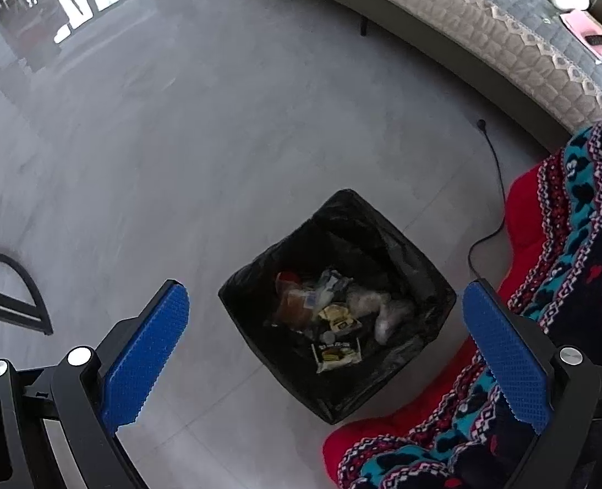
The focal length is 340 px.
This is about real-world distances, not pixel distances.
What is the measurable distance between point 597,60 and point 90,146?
162.6cm

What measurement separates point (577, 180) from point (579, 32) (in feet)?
1.736

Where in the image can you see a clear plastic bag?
(381, 309)

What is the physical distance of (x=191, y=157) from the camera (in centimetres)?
96.5

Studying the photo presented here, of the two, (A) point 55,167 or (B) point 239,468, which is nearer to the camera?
(B) point 239,468

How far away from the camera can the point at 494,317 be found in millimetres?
86

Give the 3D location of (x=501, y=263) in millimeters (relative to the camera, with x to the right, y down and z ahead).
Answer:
(550, 69, 826)

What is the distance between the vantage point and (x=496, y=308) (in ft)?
0.284

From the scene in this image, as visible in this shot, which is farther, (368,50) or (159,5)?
(159,5)

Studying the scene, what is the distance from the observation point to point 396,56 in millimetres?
1086

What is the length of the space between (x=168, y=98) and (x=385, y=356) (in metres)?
1.053

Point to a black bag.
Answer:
[266,287]

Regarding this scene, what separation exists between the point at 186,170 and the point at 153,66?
1.836ft

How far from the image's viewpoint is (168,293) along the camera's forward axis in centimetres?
10.2

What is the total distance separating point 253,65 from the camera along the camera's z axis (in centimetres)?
109.0

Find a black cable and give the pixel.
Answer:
[499, 168]

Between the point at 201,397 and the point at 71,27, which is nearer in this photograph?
the point at 201,397

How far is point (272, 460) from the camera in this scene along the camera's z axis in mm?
689

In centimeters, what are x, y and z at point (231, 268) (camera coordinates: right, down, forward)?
(-17.5, 6.3, 85.0)

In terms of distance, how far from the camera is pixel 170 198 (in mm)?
922
